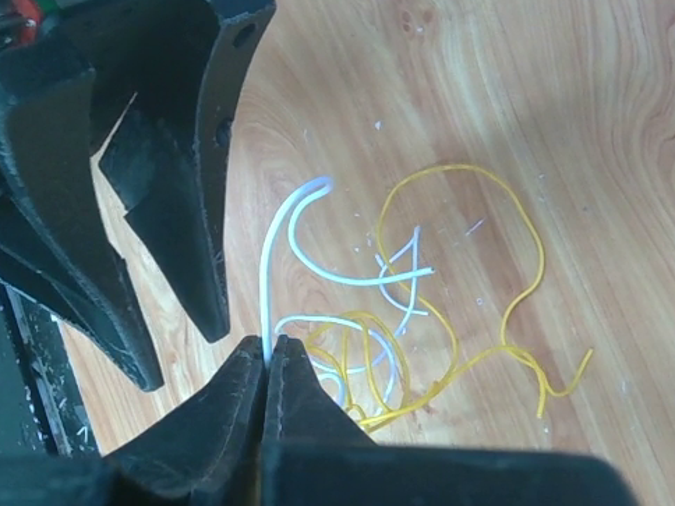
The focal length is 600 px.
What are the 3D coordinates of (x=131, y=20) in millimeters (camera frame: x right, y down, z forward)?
(-46, -52, 133)

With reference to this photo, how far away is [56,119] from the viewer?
0.12 metres

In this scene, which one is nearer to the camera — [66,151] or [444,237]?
[66,151]

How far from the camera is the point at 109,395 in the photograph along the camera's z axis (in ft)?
1.19

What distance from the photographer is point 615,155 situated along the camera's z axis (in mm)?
287

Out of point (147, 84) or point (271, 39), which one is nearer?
point (147, 84)

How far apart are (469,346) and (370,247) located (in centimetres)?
7.1

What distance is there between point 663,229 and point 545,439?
111 millimetres

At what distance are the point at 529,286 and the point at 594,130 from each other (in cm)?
7.8

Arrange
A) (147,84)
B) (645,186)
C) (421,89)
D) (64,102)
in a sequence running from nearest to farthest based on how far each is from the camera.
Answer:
(64,102) < (147,84) < (645,186) < (421,89)

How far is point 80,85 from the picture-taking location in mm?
116

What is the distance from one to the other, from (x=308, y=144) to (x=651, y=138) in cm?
16.4

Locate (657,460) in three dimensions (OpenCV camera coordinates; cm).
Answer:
(14.6, 9.5, 28.0)

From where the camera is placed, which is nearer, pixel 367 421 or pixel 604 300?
pixel 604 300

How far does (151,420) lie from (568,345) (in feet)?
0.78

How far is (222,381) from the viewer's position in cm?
10.6

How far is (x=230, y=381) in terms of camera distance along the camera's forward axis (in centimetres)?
10.7

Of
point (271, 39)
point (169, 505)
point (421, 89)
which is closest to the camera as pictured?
point (169, 505)

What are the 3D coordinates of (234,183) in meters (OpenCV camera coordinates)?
(-0.059, -0.039, 0.339)

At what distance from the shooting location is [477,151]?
11.96 inches

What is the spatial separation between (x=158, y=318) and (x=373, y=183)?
0.497 ft

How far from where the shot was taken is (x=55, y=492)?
0.03 metres

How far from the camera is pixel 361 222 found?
31.9cm
